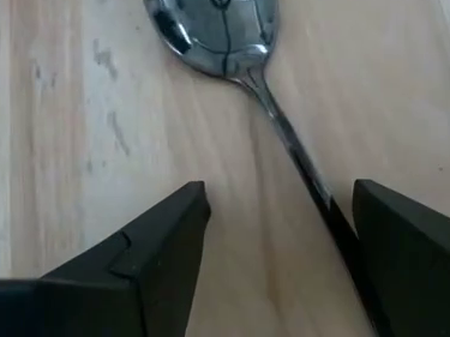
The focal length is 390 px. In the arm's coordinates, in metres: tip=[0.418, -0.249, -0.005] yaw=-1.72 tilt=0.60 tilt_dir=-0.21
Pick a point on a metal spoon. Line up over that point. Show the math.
Metal spoon: at (210, 1)
Going straight down, the gripper lands at: (275, 193)
Gap right in the picture ≈ -0.019 m
Gap up in the picture ≈ 0.052 m
Picture right, in the arm's axes = (cos(yaw), sin(yaw)) = (cos(-1.72), sin(-1.72)) = (-0.149, -0.989)
Picture up, in the arm's axes = (-sin(yaw), cos(yaw)) = (0.989, -0.149)
Move = gap right × picture right + gap up × picture up = -0.019 × (-0.149, -0.989) + 0.052 × (0.989, -0.149) = (0.054, 0.011) m
Goal = tip + move = (0.418, -0.249) + (0.054, 0.011) = (0.472, -0.238) m
Length of the move = √(0.054² + 0.011²) = 0.055 m
Lined up before moving (within 0.02 m)? 0.055 ≥ 0.02, so no
